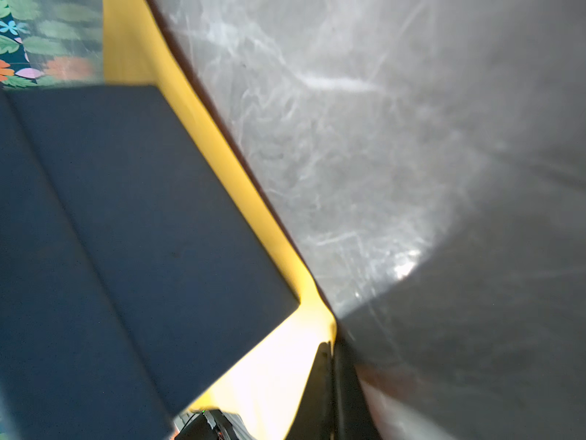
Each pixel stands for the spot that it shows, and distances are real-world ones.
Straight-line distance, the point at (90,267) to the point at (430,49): 0.101 metres.
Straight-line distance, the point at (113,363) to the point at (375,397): 0.082 metres.
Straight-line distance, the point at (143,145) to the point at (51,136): 0.025 metres.
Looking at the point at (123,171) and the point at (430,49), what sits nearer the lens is the point at (430,49).
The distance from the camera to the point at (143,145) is 0.106 metres.
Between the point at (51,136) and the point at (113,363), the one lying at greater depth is the point at (51,136).
